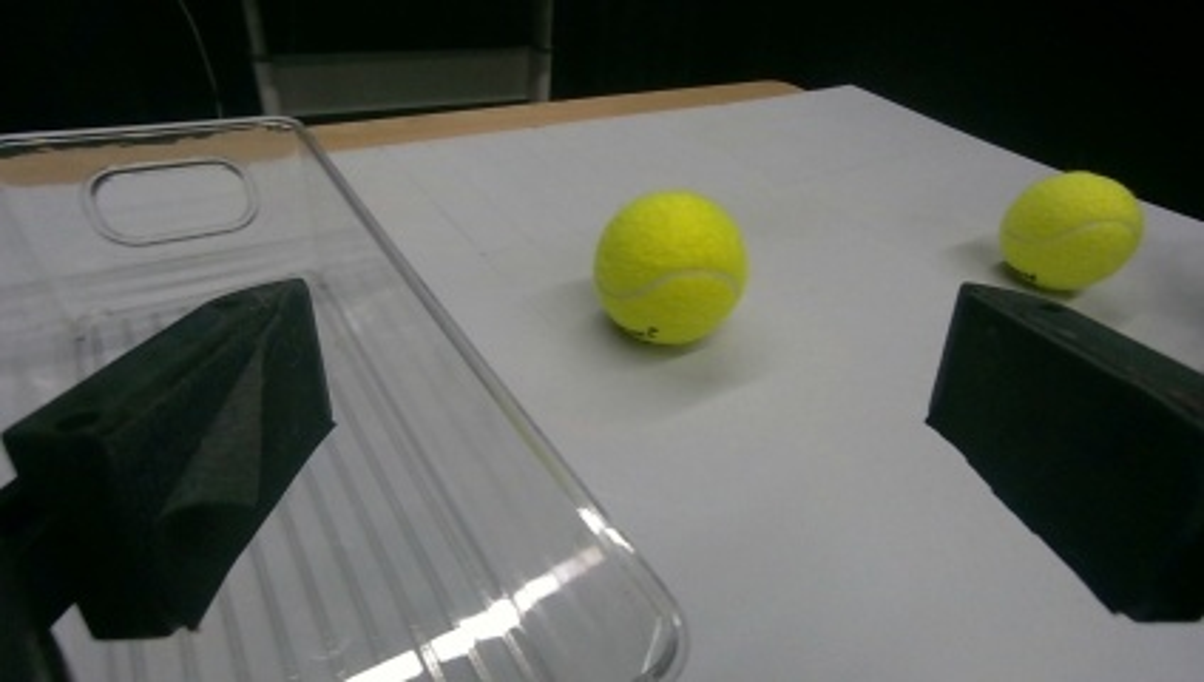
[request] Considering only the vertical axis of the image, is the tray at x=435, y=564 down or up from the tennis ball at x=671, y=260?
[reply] down
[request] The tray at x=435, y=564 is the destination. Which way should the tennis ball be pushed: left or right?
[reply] left
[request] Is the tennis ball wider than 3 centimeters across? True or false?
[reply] true
